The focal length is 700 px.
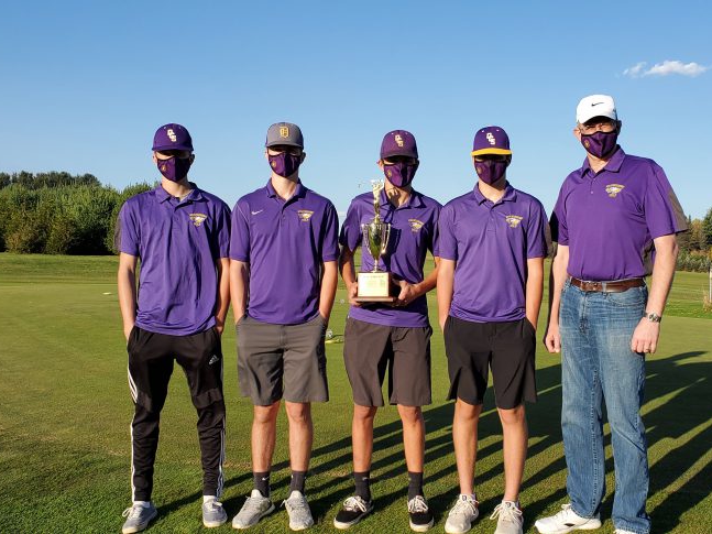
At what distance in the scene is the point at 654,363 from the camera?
9250 mm

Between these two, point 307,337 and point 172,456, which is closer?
point 307,337

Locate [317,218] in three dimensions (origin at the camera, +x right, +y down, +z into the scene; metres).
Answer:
(-0.23, -0.30, 4.31)

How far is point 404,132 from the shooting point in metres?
4.30

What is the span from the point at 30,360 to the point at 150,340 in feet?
19.4

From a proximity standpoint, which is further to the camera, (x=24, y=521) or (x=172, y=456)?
(x=172, y=456)

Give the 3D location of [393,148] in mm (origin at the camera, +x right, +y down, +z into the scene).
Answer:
(227, -715, 4232)

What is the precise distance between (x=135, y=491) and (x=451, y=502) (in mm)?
1852

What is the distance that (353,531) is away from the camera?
3.86 metres

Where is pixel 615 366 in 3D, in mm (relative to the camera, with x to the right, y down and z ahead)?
(1439, 548, 3838)

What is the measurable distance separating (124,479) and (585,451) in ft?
9.60

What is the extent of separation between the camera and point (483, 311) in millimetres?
4081

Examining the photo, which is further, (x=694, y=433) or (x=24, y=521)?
(x=694, y=433)

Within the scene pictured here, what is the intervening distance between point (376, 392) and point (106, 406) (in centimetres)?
343

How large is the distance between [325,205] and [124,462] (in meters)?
2.33

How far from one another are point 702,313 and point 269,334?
65.2ft

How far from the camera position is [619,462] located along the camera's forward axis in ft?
12.6

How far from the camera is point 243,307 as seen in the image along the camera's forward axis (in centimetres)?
434

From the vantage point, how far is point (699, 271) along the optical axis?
5798cm

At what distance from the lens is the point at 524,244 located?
4.08m

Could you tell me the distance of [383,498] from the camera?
4348 millimetres
